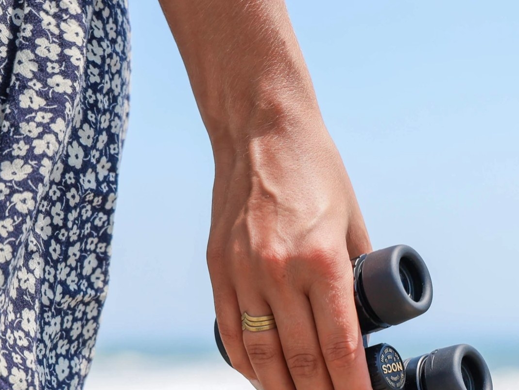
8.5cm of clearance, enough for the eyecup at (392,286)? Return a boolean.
true
